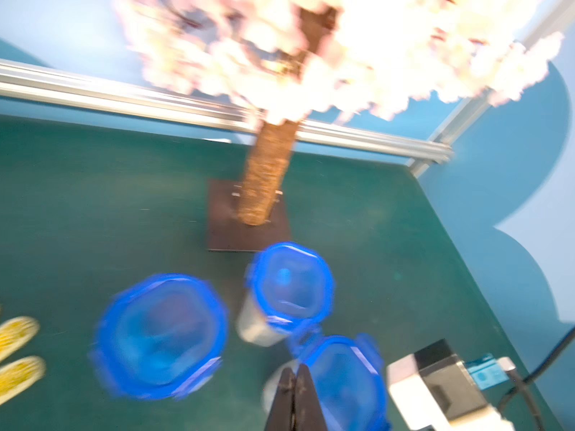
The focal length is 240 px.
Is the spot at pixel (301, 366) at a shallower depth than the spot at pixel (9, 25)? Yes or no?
Yes.

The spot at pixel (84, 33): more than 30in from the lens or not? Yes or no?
No.

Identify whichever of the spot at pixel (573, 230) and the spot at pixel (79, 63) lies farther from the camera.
spot at pixel (573, 230)

